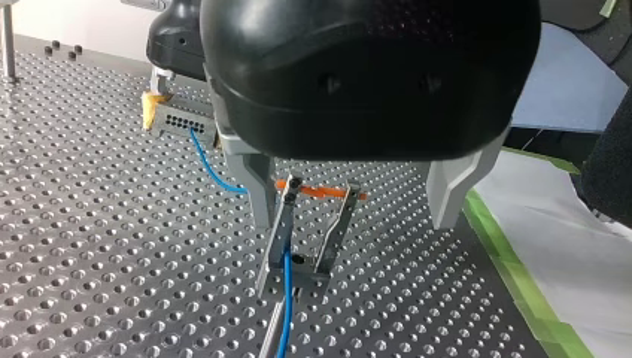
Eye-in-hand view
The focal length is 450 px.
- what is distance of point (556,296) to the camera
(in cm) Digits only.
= 46.3
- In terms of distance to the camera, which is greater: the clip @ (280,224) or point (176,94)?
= point (176,94)
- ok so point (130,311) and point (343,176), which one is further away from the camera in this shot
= point (343,176)
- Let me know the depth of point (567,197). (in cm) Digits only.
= 71.8
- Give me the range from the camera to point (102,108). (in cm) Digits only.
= 53.3
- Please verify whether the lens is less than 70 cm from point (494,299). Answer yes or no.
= yes
